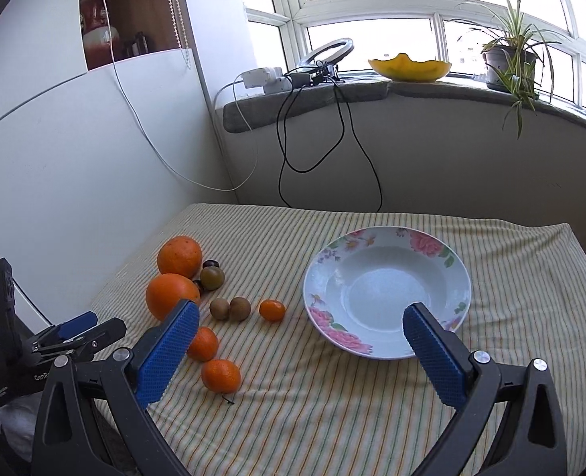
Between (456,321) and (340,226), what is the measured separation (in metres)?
0.230

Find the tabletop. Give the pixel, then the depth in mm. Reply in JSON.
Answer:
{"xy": [338, 421], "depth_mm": 161}

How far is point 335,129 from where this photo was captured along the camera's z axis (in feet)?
1.633

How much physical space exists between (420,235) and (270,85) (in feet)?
1.668

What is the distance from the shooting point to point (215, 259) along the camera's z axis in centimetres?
37.8

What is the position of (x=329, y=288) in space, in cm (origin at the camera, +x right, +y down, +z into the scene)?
(3.9, 5.5, 26.6)

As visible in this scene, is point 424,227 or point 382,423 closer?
point 382,423

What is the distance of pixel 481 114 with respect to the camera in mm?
338

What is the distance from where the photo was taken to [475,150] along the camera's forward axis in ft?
1.279

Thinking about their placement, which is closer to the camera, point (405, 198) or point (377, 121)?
point (377, 121)

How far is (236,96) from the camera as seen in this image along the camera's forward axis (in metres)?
0.595

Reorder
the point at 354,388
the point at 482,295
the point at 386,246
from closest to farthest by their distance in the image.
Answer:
the point at 354,388 < the point at 482,295 < the point at 386,246

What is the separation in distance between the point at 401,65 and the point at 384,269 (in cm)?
39.0

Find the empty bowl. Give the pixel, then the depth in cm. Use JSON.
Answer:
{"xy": [386, 292], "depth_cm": 25.6}

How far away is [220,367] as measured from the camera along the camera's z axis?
0.629 ft

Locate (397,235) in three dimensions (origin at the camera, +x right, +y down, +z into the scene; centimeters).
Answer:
(13.0, -0.3, 29.0)

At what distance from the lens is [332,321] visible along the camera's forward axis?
22.6 cm

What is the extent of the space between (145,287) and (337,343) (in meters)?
0.324

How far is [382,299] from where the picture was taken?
251mm
